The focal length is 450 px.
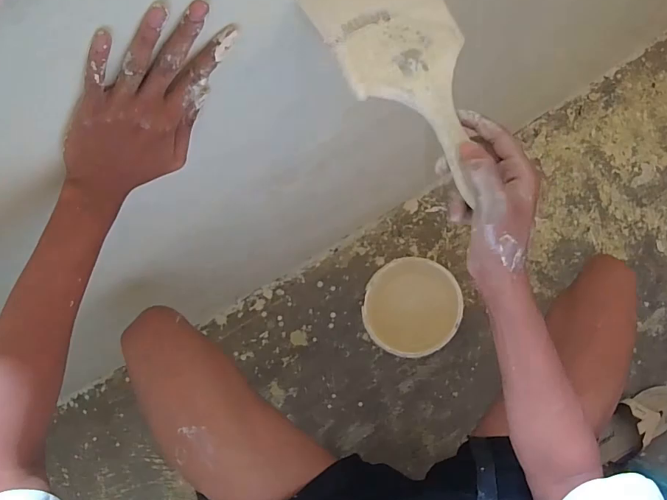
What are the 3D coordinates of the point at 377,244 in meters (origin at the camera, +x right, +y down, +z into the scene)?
(0.080, -0.010, 0.834)

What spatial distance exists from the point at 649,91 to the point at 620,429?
709 millimetres

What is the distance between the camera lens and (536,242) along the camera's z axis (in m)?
0.781

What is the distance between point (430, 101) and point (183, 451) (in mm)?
433

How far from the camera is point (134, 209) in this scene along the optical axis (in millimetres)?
560

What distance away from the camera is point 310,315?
0.825 meters

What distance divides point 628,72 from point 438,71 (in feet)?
2.659

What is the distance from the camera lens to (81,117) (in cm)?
26.6

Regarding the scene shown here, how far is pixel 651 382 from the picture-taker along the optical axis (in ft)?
2.230

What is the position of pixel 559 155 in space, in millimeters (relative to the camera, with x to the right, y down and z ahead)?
(444, -174, 796)

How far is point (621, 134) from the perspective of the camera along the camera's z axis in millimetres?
777

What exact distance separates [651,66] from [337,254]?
32.92 inches

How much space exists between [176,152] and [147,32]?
105 mm

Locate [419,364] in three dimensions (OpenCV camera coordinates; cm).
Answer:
(15.0, 20.6, 77.8)

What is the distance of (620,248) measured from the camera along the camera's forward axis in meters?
0.745

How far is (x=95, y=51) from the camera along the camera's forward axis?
232mm

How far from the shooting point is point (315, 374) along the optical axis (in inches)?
31.57
